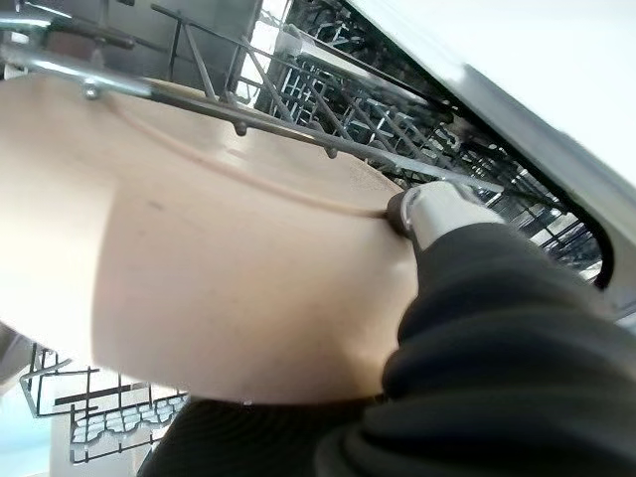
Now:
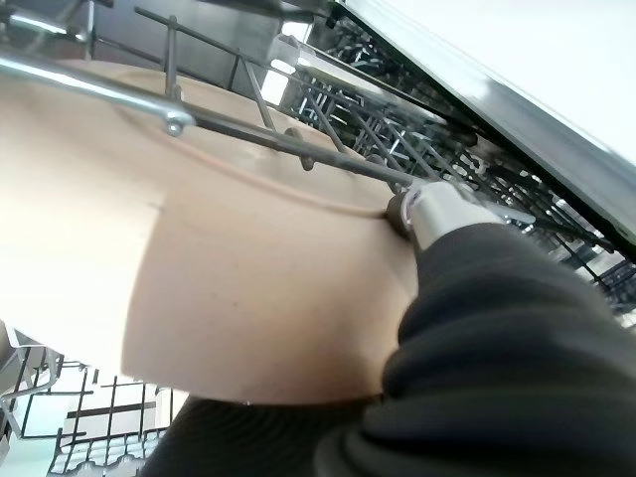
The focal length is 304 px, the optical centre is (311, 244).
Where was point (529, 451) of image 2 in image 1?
on the gripper
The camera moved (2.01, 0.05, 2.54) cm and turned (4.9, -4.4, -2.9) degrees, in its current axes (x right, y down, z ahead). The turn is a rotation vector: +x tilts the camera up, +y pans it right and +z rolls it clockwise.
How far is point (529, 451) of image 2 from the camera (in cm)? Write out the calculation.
Match in image 1: it moves with the camera, so can't triangulate
Depth by eye ≈ 4.0 cm
